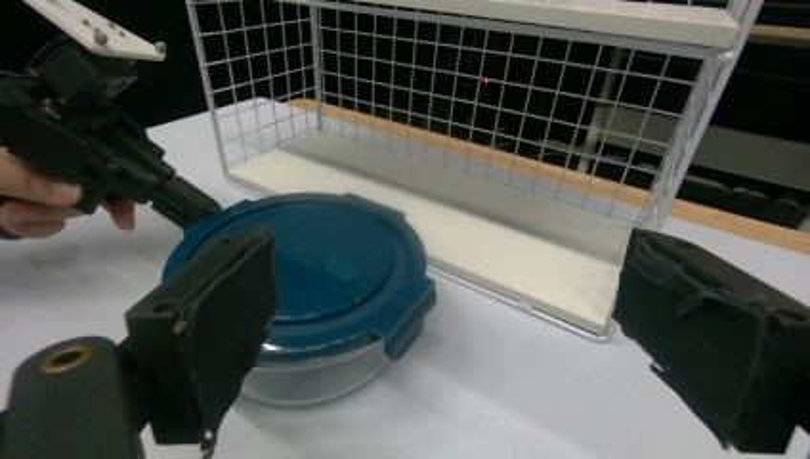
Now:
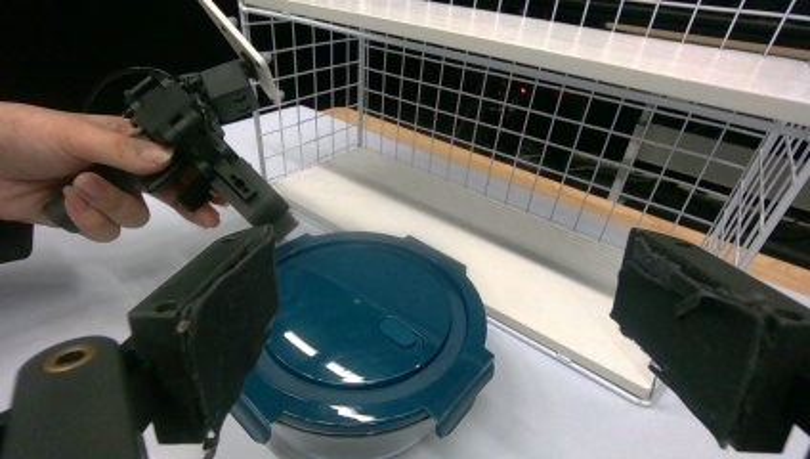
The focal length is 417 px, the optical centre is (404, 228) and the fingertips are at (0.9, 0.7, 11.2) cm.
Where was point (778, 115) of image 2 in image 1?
[713, 41]
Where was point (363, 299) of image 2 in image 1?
[307, 247]
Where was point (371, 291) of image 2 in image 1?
[314, 240]
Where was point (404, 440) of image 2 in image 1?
[357, 370]
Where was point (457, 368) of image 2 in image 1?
[400, 295]
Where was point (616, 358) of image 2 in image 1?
[574, 301]
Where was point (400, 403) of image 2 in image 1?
[347, 329]
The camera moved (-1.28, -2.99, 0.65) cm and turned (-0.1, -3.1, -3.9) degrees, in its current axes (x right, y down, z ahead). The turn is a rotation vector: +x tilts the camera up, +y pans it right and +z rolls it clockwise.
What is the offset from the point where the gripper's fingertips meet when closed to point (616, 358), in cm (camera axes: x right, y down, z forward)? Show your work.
Match in image 1: (574, 301)
Lens distortion: small
Corrected for the turn = (574, 301) rotated by (0.1, 3.1, 3.9) degrees = (595, 314)
Shift in y = 314 - 358 = -44 px
Pixels from centre = 314 - 228 = 86 px
Depth = (focal length * move down - pixels from centre * move ahead) / shift = (417 * (-2.99) - 86 * 0.65) / (-44) = (-1246.83 - 55.9) / (-44) = -1302.73 / (-44) = 29.6 cm
Right of the camera = (x - centre x) * depth / focal length = (616 - 404) * 29.6 / 417 = 15.0 cm
Down from the camera = (y - centre y) * depth / focal length = (358 - 228) * 29.6 / 417 = 9.2 cm
Offset = (right, down, depth) - fingertips = (15.0, 9.2, 29.6) - (0.9, 0.7, 11.2) = (14.1, 8.5, 18.4) cm
Would closing now pinch that exact spot? no
